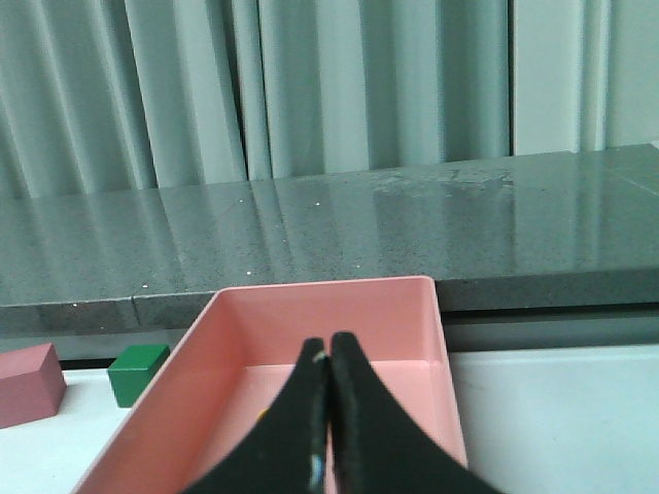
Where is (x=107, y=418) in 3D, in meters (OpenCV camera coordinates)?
(-0.231, 0.194, 0.542)

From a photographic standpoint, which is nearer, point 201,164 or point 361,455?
point 361,455

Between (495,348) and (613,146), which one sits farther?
(613,146)

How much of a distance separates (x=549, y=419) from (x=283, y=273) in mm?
320

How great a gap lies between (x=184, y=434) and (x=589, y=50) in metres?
1.031

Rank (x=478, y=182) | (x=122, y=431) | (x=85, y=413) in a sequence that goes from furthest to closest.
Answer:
(x=478, y=182) → (x=85, y=413) → (x=122, y=431)

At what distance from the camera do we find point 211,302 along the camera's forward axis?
1.789 ft

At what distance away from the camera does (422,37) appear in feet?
3.524

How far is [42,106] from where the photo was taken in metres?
1.245

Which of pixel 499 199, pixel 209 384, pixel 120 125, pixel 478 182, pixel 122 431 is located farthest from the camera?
pixel 120 125

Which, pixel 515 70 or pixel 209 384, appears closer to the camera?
pixel 209 384

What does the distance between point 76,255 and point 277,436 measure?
0.782 metres

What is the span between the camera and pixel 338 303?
1.827 feet

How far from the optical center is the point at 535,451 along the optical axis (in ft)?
1.417

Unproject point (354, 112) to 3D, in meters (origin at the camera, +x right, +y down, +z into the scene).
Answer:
(0.064, -0.274, 1.137)

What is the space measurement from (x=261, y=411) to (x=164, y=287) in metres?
0.197

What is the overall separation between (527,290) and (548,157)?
62.7 centimetres

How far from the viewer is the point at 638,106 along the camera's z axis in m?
1.065

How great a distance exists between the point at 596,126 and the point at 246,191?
74.7 centimetres

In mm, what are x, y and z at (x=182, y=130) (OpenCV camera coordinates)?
(-344, -252, 1222)

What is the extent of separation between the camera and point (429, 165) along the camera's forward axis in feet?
3.688

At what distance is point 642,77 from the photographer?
1.044m

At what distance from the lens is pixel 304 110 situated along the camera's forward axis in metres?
1.178
